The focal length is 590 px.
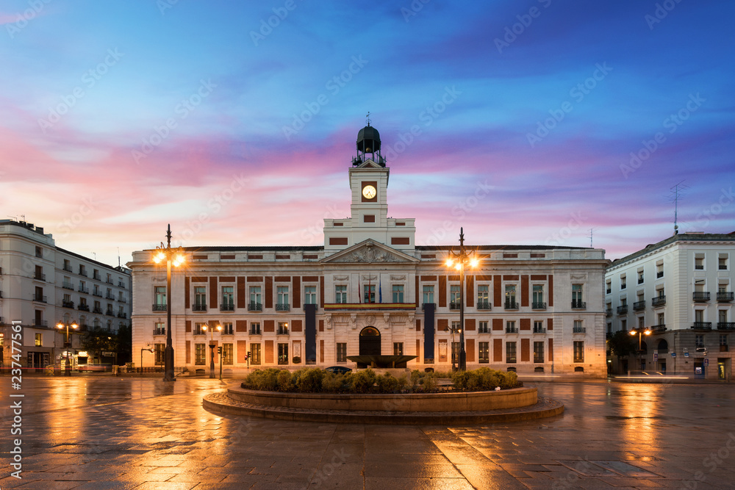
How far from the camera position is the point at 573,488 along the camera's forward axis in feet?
31.0

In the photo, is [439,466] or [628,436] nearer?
[439,466]

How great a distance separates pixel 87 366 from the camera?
59719mm

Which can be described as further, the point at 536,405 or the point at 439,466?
the point at 536,405

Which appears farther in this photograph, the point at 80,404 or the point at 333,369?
the point at 333,369

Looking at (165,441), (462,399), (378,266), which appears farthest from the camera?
(378,266)

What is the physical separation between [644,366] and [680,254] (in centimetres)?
1377

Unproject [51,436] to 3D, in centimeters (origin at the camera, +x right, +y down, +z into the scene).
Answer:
(-752, 454, 1405)

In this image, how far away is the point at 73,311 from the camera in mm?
75062

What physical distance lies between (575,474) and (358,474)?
12.6 feet

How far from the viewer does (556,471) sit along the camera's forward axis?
1071 cm

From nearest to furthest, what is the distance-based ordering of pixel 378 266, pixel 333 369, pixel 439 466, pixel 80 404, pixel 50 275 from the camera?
pixel 439 466 → pixel 80 404 → pixel 333 369 → pixel 378 266 → pixel 50 275

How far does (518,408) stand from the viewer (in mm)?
18703

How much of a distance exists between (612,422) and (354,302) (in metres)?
42.9

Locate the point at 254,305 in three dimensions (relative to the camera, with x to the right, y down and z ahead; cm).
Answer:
(-1159, 627, 6069)

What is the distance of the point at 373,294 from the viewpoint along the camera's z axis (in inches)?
2352

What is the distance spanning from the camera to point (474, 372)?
20266 mm

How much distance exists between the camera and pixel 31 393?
91.5 feet

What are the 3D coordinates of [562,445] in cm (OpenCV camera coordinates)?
(440, 453, 1333)

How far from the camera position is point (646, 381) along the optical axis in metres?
48.2

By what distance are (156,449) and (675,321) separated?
58.1m

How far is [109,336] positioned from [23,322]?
36.2 feet

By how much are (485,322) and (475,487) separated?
5164 cm
